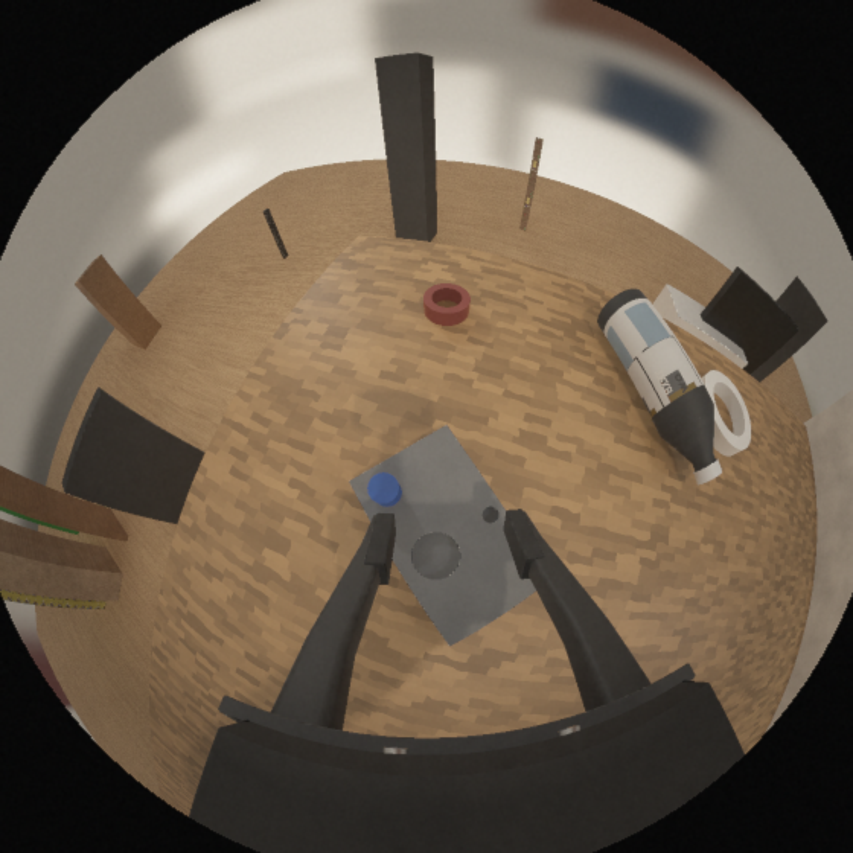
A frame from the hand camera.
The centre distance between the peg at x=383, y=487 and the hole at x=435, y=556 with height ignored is 5.7 cm.
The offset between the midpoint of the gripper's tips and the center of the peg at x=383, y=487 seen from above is 4.9 cm.
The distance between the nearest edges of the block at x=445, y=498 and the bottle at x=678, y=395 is 17.0 cm.
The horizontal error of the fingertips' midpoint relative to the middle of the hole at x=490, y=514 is 3.2 cm.
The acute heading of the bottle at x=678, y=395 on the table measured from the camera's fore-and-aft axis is 10 degrees.
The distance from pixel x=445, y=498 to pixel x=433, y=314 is 18.3 cm.
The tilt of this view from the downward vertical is 23 degrees.
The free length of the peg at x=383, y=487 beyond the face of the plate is 1.7 cm.
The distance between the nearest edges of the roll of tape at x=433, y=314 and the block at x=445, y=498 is 12.1 cm.
